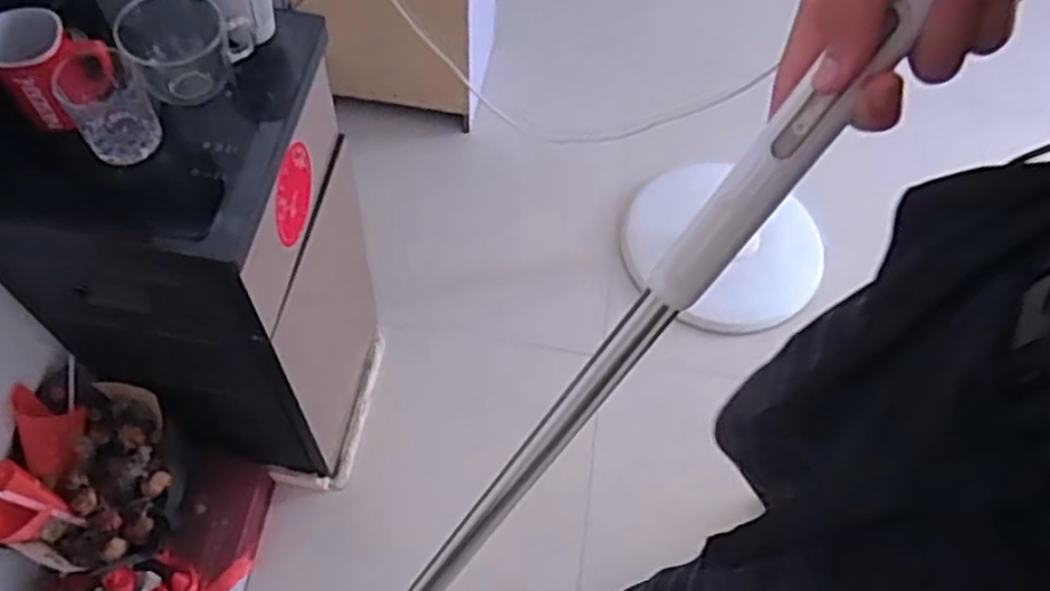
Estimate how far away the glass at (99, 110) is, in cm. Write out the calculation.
Edge pixels: (66, 38), (146, 162)
Real size ≈ 14.1 cm
Size in pixels = √((146 − 66)² + (162 − 38)²) = 148 px
Focal length ≈ 770 px
Depth = focal length × real size ÷ size in pixels = 770 × 14.1 ÷ 148 = 73.4 cm
